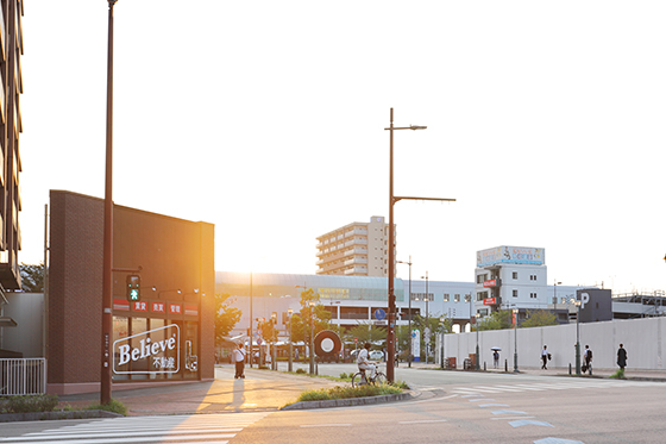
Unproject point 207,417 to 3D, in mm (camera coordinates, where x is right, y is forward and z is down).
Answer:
(-2895, 17098, 4500)

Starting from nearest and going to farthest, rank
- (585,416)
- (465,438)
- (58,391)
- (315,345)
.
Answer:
(465,438), (585,416), (58,391), (315,345)

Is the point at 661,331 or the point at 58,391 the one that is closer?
the point at 58,391

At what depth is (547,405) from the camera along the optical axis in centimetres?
1859

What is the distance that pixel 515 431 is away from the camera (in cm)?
1263

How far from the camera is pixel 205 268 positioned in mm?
33719

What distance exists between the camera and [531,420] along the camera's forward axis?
47.2 ft

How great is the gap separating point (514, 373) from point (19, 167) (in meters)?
34.8

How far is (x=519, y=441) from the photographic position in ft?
37.4

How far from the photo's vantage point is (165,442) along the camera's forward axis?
11.9 meters

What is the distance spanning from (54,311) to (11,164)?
42.6 feet

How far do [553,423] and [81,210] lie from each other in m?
18.9

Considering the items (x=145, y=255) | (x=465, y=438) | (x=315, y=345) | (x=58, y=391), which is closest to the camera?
(x=465, y=438)

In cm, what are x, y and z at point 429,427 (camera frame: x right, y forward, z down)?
(175, 1334, 371)

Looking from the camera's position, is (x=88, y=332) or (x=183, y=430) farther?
(x=88, y=332)

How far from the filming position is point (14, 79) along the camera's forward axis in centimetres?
3732

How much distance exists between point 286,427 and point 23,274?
54.0 metres

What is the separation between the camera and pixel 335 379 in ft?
119

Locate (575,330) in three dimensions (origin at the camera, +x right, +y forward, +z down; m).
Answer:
(17.79, 54.33, 7.95)

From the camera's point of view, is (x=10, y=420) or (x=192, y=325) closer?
(x=10, y=420)

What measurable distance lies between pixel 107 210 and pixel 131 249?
1063cm

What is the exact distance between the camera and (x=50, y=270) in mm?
25854

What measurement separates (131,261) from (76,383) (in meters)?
5.38
